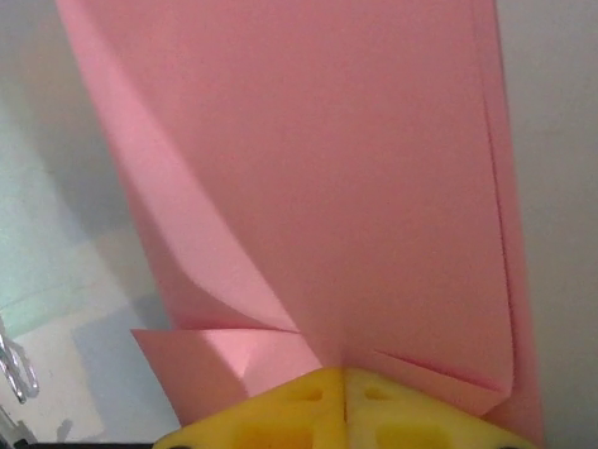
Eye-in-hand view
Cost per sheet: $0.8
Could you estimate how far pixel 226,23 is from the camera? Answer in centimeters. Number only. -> 8.3
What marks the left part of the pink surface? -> A slanting edge between light and shadow runs across it.
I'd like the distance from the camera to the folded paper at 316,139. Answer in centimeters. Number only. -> 7.8
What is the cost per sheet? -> $0.8 per sheet
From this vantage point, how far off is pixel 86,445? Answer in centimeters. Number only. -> 12.5
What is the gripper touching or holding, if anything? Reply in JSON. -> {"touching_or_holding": "pink paper"}
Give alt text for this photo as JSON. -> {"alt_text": "Close-up from a gripper camera of yellow fingers at folded pink paper on a pale surface"}
